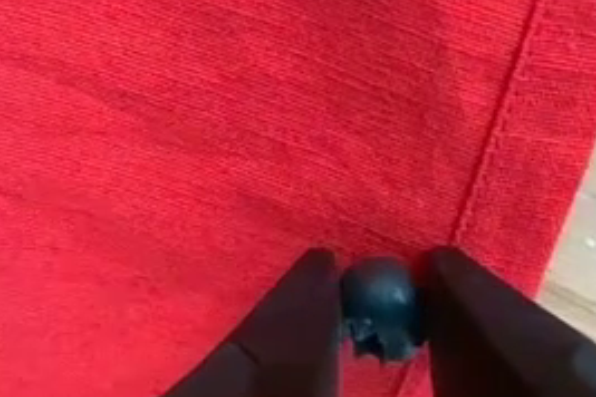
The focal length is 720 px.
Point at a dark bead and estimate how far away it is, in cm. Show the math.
Pixel: (380, 291)
Opposite edges: (375, 257), (386, 359)
Apparent size = sqrt((386 - 375)^2 + (359 - 257)^2) = 103 px
Real size: about 1.4 cm
Distance from the camera = focal length * real size / apparent size = 720 * 1.4 / 103 = 9.8 cm
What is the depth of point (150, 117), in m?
0.100
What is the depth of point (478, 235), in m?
0.103
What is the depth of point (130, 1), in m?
0.095
